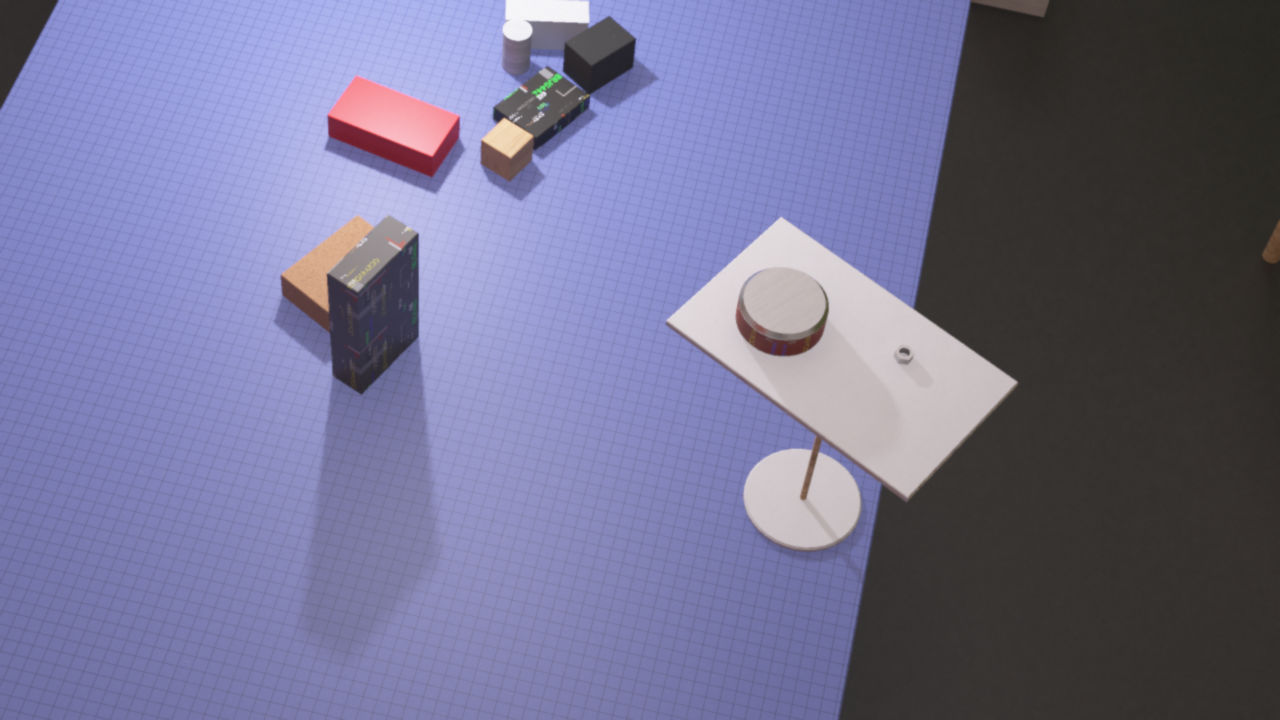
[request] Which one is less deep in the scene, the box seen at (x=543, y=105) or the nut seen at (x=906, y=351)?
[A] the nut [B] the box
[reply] A
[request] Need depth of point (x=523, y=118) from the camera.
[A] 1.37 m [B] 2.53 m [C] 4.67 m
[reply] B
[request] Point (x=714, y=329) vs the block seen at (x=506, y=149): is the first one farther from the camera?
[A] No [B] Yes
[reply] A
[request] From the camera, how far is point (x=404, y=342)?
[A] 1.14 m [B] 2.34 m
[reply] B
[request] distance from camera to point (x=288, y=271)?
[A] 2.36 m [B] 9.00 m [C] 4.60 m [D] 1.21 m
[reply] A
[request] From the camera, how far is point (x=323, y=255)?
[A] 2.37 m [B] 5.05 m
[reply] A
